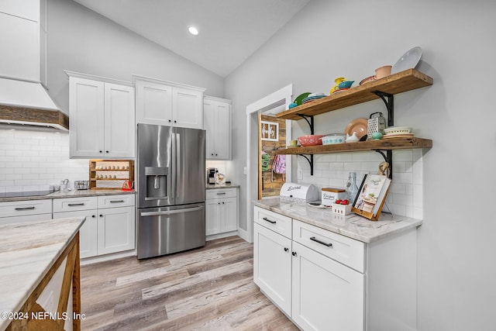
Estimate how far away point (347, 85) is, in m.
1.563
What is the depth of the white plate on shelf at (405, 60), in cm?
134.6
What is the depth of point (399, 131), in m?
1.258
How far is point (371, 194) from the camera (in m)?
1.377
